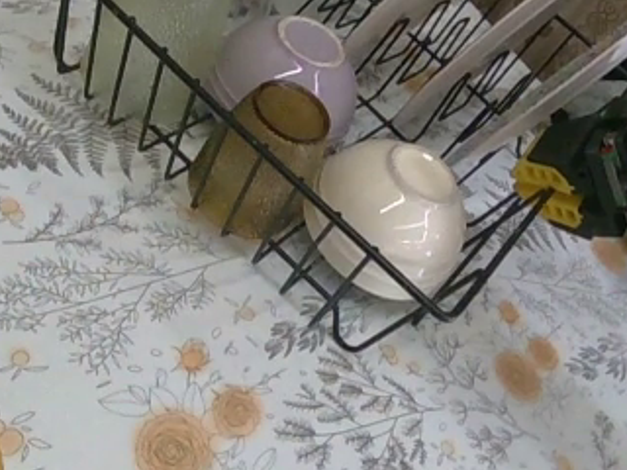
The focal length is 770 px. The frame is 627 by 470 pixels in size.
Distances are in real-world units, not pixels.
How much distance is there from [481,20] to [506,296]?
1.398 ft

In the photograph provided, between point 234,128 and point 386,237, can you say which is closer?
point 234,128

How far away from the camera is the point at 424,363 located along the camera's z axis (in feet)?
1.693

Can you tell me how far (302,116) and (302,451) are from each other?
18.8 centimetres

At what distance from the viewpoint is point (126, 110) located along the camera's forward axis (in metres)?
0.495

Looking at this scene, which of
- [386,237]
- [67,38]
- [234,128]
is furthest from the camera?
[67,38]

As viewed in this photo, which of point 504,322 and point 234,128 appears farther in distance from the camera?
point 504,322

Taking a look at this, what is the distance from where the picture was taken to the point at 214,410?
42.5cm

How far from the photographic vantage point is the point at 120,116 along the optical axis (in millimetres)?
498

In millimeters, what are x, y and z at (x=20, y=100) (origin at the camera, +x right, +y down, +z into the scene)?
(-186, -86, 492)

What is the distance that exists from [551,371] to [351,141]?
0.234 meters

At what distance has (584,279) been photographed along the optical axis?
2.171ft

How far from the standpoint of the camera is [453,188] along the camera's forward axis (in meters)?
0.494

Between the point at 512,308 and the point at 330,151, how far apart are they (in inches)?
7.83

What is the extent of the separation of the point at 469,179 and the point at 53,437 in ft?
1.373

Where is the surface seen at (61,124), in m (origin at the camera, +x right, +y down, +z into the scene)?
(-0.161, -0.072, 0.494)

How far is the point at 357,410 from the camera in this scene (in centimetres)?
46.8

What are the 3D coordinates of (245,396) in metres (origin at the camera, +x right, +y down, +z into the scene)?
(-0.037, 0.089, 0.439)

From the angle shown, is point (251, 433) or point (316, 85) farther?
point (316, 85)

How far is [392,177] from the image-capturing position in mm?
474

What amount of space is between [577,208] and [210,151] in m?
0.236

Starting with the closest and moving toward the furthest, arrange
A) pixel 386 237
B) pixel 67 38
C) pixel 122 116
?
pixel 386 237 → pixel 122 116 → pixel 67 38

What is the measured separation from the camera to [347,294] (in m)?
0.523
